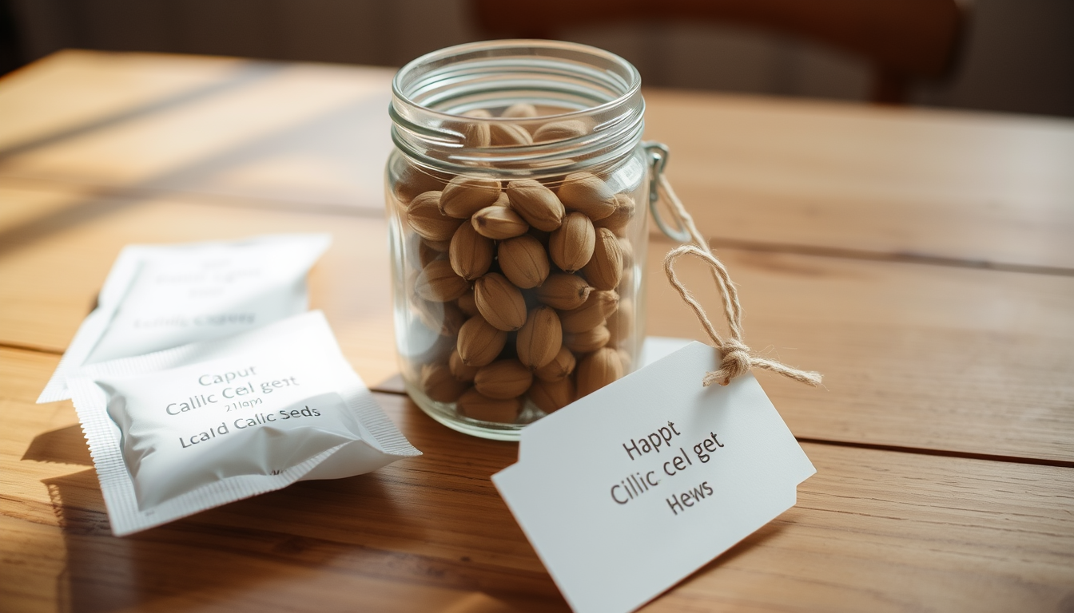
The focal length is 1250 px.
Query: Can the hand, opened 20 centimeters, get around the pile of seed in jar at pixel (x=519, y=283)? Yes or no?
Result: yes
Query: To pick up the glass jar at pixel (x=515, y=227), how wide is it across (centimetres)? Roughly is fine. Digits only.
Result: 8
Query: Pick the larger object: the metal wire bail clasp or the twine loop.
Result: twine loop
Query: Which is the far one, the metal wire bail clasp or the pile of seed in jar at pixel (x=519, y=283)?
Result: metal wire bail clasp
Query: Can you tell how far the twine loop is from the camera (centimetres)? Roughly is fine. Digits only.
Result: 40
